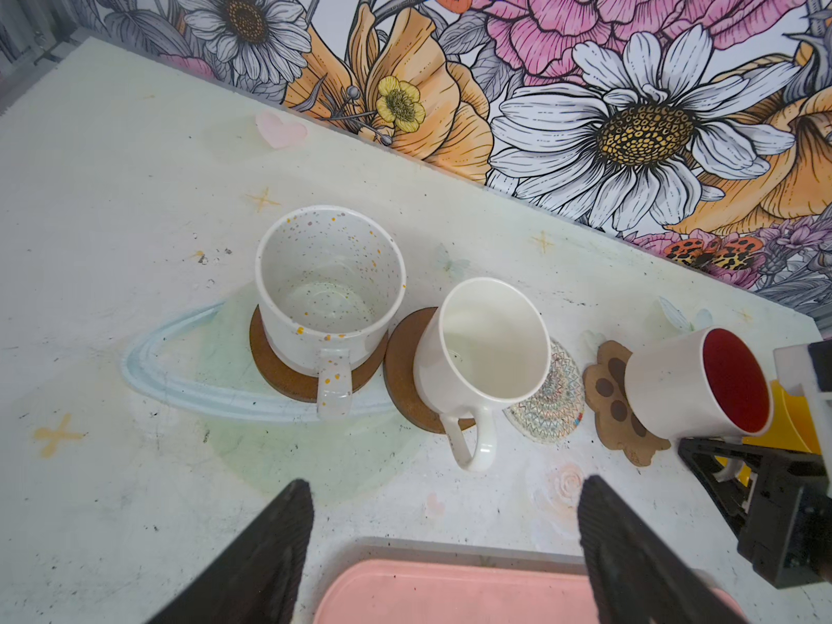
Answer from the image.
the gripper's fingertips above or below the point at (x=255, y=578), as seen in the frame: above
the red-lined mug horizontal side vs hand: right
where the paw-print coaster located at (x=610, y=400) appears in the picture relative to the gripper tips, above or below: above
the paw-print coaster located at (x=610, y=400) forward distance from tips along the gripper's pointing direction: 230 mm
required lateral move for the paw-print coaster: right
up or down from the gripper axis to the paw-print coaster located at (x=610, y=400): down
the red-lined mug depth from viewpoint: 297 mm
